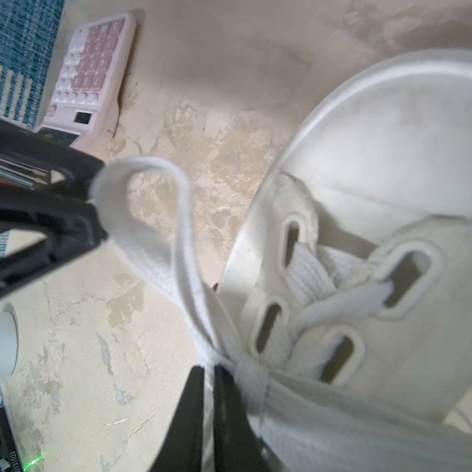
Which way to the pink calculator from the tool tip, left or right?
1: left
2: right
1
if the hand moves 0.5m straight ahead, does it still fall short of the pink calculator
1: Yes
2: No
2
